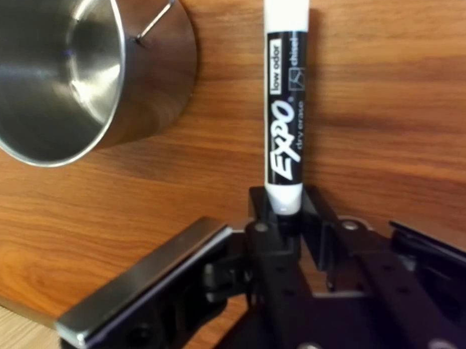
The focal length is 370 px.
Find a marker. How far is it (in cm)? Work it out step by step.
Position in the image: (283, 152)
Edges: (265, 102), (304, 102)
Apparent size = 304 - 265 = 39 px
True size ≈ 1.5 cm
Distance from the camera = focal length · true size / apparent size = 370 · 1.5 / 39 = 14.2 cm
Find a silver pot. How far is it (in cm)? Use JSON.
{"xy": [76, 55], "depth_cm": 22.7}
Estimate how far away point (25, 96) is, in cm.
20.1
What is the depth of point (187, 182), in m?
0.218
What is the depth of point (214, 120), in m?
0.203
